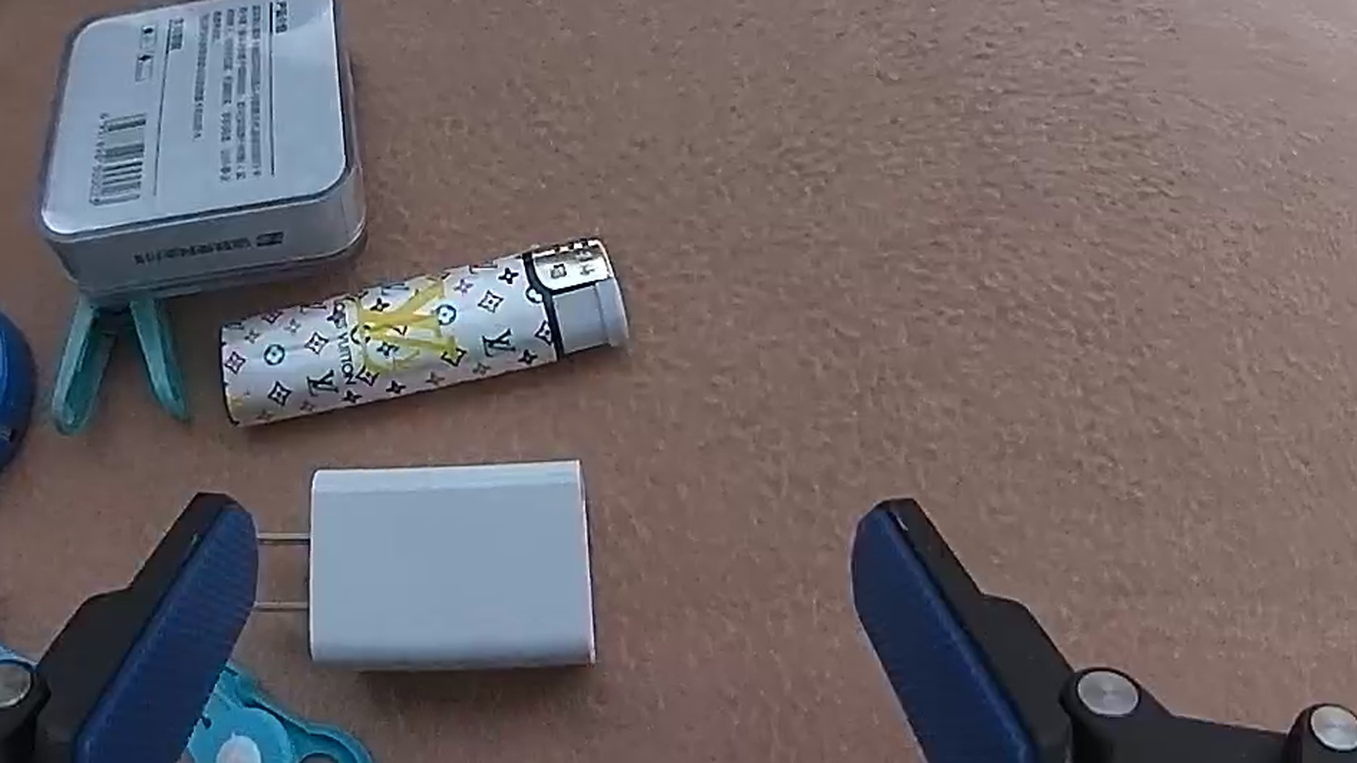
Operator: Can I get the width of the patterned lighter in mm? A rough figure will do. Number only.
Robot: 22
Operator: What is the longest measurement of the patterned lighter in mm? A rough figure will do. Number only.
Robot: 82
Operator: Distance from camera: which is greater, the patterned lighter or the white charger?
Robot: patterned lighter
